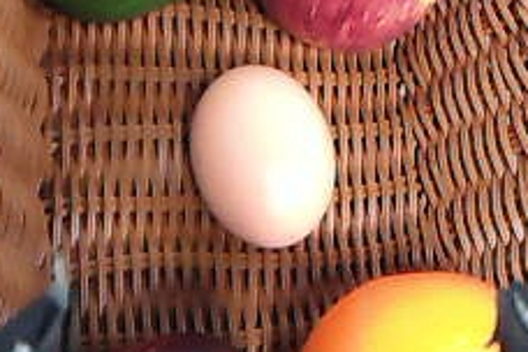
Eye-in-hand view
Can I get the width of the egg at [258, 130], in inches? around 1.7in
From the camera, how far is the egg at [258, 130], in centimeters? around 31.5cm
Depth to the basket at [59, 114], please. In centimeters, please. around 33.8cm
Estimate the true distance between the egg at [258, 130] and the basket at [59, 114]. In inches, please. around 2.7in
